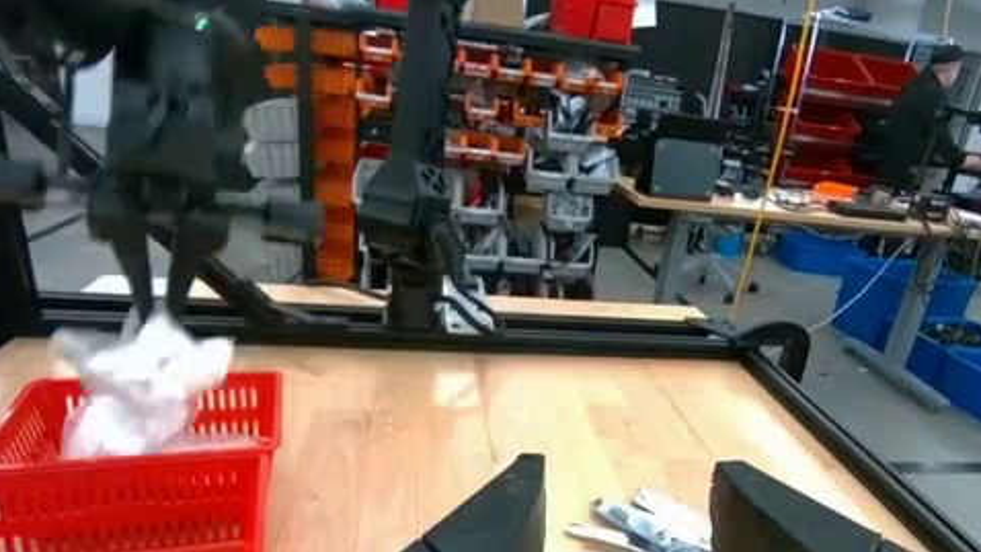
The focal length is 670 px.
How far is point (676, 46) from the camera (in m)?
4.302
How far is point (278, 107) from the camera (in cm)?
249.2
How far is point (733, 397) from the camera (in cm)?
67.5
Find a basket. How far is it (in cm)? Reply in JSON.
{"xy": [70, 538], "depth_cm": 36.8}
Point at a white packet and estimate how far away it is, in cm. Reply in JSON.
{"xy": [148, 368], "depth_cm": 39.1}
